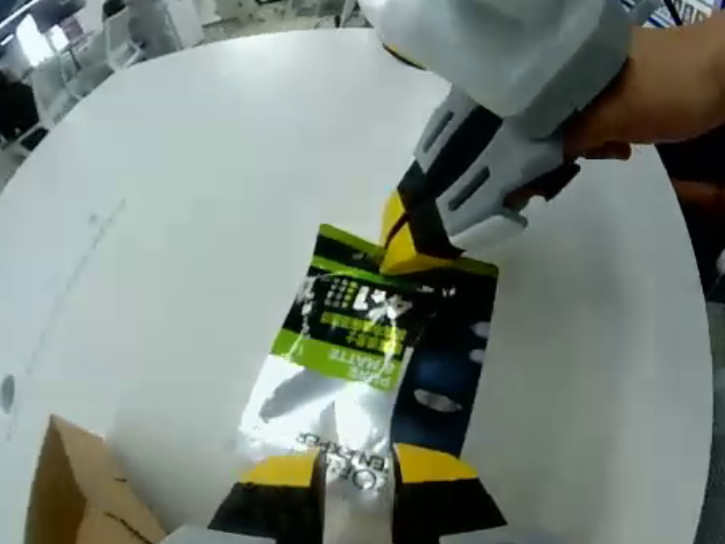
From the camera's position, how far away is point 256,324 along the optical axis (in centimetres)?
20.4

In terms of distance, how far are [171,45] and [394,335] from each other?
367.4 centimetres

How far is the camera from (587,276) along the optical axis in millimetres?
205

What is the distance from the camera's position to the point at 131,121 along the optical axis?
0.401 meters

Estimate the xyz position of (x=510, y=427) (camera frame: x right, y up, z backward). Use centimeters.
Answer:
(8.2, -8.4, -16.0)

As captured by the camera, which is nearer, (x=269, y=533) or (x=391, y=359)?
(x=269, y=533)

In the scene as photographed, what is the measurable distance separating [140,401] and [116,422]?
1.09 inches

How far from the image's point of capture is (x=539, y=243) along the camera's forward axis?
22.2 cm

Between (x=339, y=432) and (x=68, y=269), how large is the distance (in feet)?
1.033

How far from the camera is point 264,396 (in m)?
0.179

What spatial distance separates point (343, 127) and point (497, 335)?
235mm

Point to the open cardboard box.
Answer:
(74,519)

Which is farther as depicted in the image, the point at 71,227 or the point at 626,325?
the point at 71,227

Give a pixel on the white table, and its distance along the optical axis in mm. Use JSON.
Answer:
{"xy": [185, 189], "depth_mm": 284}

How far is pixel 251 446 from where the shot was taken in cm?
16.4

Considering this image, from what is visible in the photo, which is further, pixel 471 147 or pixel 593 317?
pixel 593 317

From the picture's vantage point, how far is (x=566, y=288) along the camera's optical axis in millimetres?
201

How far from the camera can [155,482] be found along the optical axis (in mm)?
150

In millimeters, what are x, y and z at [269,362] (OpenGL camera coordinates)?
(-55, -53, -190)
